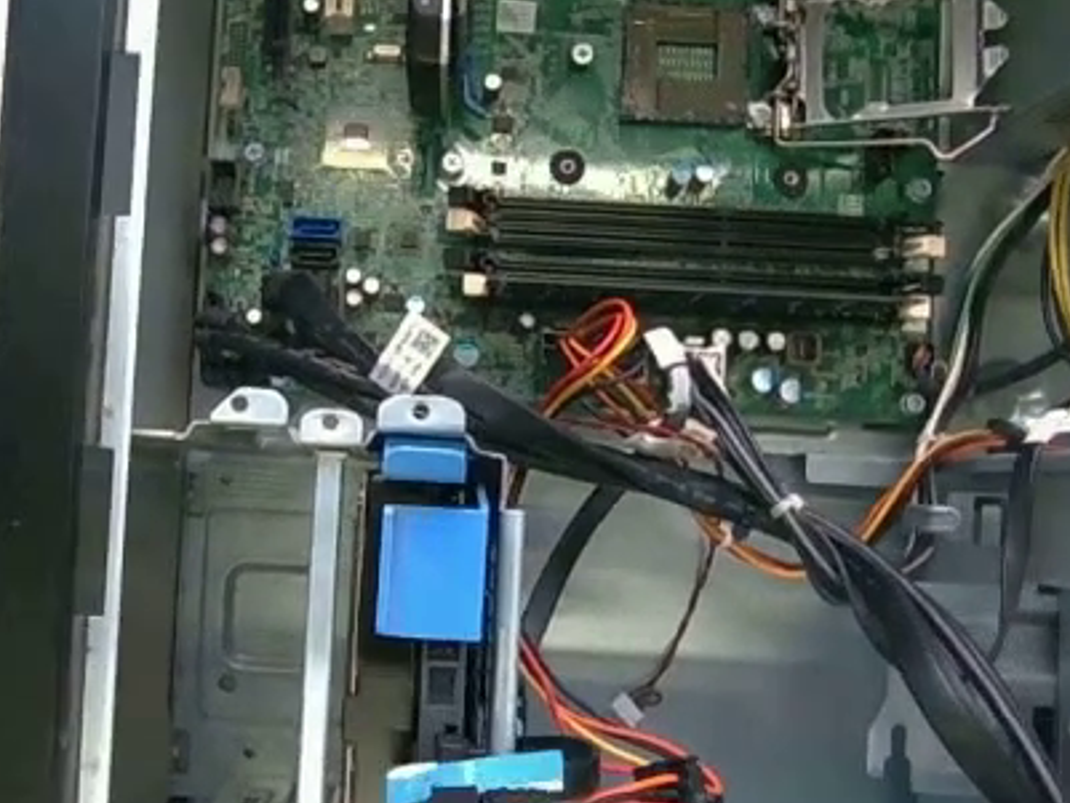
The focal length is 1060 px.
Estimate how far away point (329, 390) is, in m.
0.297
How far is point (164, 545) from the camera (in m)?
0.339
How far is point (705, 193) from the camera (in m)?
0.356
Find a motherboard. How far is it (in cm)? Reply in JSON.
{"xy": [543, 73], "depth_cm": 35.8}
